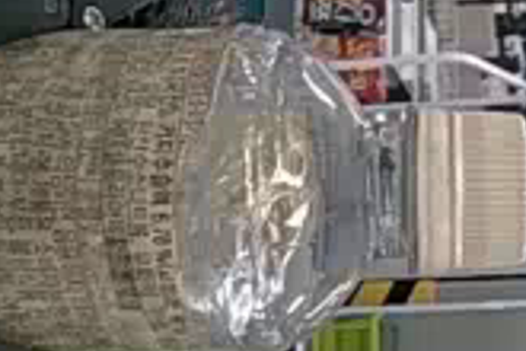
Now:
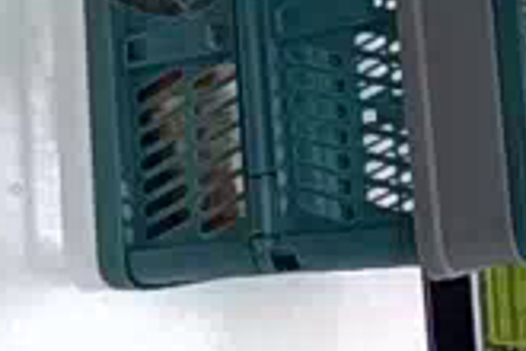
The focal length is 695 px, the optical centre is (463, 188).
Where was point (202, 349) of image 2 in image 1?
out of view
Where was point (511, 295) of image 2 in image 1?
out of view
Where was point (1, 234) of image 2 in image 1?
out of view
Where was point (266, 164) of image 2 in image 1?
out of view
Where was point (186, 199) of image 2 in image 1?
out of view
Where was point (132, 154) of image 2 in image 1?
out of view
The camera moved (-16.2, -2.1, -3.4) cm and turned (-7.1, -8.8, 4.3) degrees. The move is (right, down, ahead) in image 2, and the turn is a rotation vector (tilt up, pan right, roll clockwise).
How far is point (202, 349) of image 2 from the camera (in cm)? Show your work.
Same point in image 1: out of view, so can't triangulate
Depth ≈ 45.0 cm
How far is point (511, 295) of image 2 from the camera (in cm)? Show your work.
Same point in image 1: out of view, so can't triangulate
Depth ≈ 208.0 cm
